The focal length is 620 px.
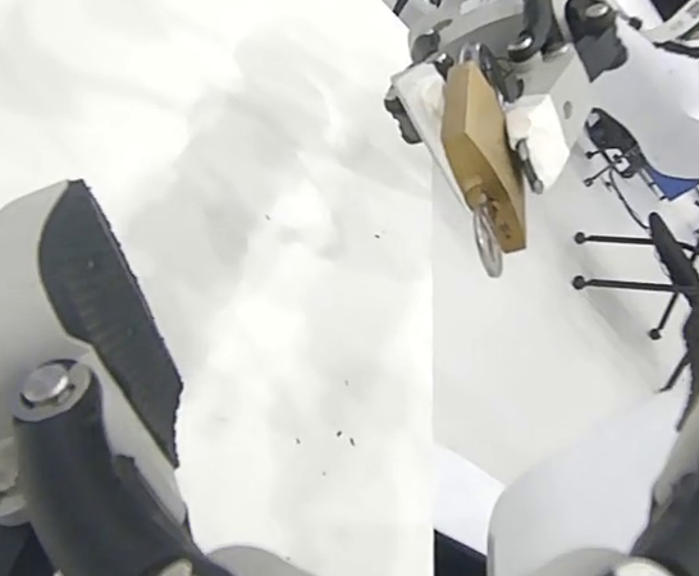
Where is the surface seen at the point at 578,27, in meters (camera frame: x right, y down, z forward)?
(0.095, -0.109, 0.237)

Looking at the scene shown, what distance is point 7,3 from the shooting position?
28.4 centimetres

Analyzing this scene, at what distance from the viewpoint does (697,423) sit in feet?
0.270

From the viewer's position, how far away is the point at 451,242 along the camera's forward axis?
2017 millimetres

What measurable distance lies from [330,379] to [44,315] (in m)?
0.241

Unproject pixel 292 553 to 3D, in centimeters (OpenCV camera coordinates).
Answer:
(-2.1, 10.3, 25.8)

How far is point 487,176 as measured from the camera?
17.4cm

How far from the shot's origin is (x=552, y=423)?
6.296 ft

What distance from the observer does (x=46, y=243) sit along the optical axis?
0.092 metres

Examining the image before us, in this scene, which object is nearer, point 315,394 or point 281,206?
point 315,394

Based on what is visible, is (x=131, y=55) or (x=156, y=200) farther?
(x=131, y=55)

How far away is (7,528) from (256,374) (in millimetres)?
203

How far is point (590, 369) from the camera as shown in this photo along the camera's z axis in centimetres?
237.2

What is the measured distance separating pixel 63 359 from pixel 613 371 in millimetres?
2744

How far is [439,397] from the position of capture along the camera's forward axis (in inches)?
61.24

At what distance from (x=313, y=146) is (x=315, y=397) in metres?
0.183

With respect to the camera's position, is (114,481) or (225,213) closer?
(114,481)

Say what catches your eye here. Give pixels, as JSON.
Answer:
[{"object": "key", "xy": [492, 245]}]
